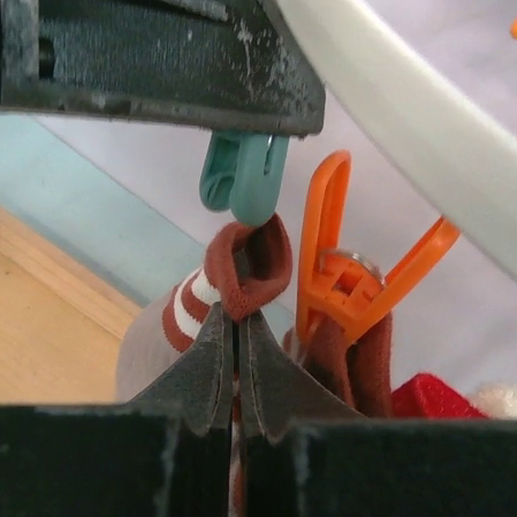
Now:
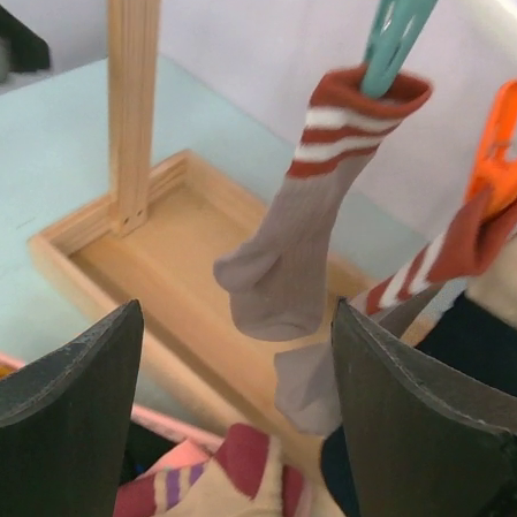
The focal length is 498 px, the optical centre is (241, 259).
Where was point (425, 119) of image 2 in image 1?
hidden
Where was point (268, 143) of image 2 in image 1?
[96, 184]
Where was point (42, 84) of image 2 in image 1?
out of view
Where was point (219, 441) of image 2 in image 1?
out of view
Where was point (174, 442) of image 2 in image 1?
out of view
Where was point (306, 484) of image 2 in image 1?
out of view
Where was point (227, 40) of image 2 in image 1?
hidden
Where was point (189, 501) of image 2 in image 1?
out of view
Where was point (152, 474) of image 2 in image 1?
out of view
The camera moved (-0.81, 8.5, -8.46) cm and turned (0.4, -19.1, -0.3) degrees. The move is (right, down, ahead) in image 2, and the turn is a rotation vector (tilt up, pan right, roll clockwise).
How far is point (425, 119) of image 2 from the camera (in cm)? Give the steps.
In image 1: hidden, so can't triangulate
Depth by eye ≈ 59.9 cm
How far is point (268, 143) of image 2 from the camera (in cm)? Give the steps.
In image 1: (96, 184)
Lens distortion: small
Corrected for the turn = (96, 184) rotated by (-0.4, 19.1, 0.3) degrees = (266, 190)
Disparity in y = 190 - 143 = 47 px
Pixels from centre = 190 - 259 = -69 px
Depth = (focal length * move down - pixels from centre * move ahead) / disparity = (498 * 8.5 - (-69) * (-8.46)) / 47 = (4233 - 583.74) / 47 = 3649.26 / 47 = 77.6 cm
